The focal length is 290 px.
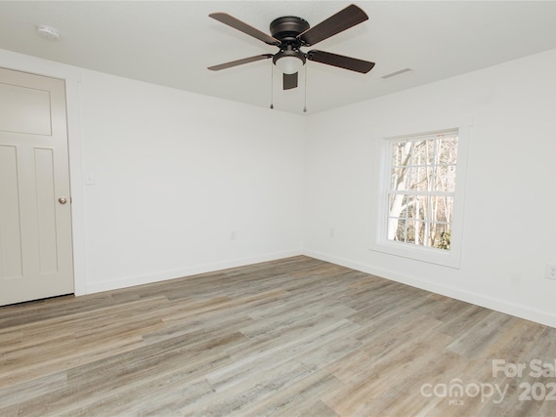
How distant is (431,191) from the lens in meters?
3.46

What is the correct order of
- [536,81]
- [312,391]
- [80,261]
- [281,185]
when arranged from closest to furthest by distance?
[312,391] < [536,81] < [80,261] < [281,185]

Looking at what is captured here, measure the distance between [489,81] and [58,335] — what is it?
4483 mm

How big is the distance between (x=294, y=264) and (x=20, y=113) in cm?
366

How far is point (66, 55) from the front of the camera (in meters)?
2.72

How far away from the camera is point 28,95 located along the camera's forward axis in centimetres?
282

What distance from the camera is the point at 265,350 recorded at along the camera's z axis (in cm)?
213

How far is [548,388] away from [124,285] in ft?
12.6

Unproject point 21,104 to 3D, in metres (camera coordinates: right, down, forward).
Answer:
(-2.46, -0.99, 2.80)

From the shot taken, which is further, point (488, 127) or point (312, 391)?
point (488, 127)

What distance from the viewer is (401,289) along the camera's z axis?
11.2 feet

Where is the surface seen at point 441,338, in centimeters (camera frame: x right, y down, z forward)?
(131, 105, 231)

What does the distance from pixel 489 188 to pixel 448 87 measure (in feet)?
3.90

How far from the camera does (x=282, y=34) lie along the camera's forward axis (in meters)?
2.04

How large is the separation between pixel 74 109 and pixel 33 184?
86 cm

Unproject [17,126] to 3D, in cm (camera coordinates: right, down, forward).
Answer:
(-250, -79, 279)

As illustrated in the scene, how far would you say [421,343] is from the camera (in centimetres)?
224

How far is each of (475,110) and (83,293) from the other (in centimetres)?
456

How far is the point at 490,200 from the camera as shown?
2869 millimetres

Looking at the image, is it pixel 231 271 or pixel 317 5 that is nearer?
pixel 317 5

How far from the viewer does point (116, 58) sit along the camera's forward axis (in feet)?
9.05

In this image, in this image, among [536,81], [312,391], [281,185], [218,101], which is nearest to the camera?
[312,391]

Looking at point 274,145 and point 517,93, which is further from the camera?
point 274,145
